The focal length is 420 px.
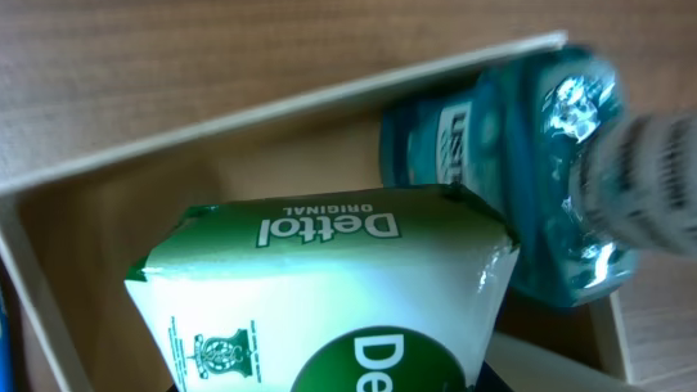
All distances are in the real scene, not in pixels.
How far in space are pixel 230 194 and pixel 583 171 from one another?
6.64 inches

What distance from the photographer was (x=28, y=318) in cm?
20.2

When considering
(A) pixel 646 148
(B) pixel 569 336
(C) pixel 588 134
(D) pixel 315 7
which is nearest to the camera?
(A) pixel 646 148

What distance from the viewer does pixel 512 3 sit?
0.833 ft

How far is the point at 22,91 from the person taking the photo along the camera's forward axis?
196mm

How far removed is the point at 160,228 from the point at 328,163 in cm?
9.4

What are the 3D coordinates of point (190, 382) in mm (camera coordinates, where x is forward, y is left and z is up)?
(61, 24, -28)

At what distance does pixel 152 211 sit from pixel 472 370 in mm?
190

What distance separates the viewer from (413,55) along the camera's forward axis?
0.241 meters

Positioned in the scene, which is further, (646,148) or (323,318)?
(646,148)

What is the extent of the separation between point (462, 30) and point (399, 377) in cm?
23.0

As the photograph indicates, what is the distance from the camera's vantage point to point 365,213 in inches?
2.74

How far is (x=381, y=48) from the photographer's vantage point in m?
0.236

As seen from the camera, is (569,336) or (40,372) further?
(40,372)

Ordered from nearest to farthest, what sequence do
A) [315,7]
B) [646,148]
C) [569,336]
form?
1. [646,148]
2. [569,336]
3. [315,7]

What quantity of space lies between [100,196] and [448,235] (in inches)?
7.87

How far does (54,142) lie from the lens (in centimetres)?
20.0

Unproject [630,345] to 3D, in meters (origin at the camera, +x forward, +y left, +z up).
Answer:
(0.294, -0.202, -0.107)

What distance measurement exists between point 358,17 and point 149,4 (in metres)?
0.107

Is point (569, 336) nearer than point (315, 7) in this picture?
Yes

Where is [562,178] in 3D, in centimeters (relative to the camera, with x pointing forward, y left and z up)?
(10.7, -5.5, 0.5)

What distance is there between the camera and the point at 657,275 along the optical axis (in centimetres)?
29.5

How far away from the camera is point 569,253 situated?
0.365 feet
